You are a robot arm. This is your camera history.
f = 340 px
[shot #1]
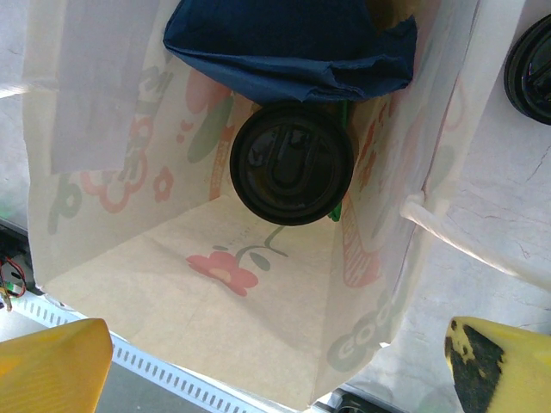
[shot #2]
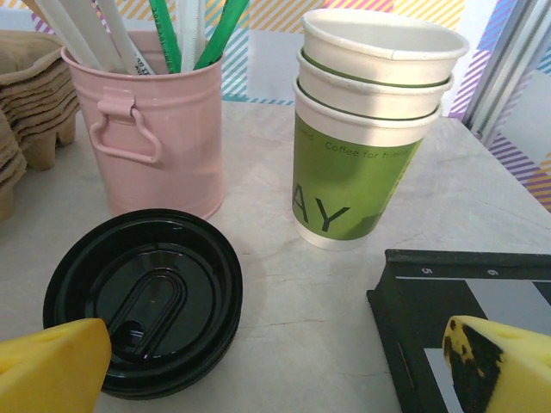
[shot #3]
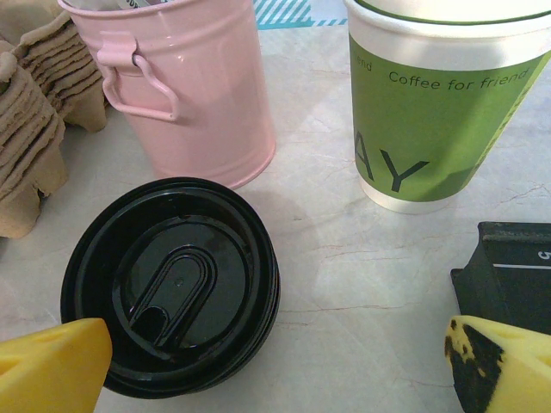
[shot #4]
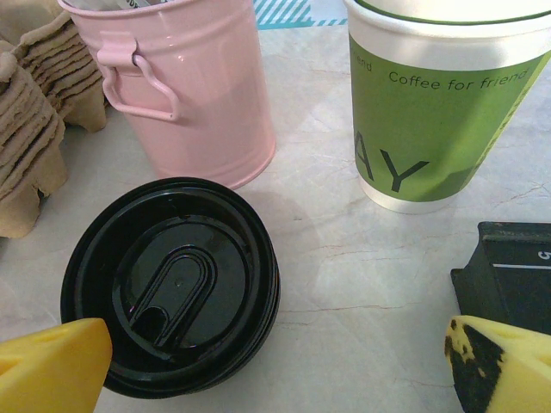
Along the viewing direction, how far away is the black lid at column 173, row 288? 15.3 cm
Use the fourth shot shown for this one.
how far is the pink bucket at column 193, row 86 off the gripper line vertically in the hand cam up 5.3 cm
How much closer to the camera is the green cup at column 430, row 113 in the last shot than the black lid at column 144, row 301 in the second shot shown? 3.9 cm
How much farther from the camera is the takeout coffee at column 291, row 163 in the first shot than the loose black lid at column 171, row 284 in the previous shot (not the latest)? 7.9 cm
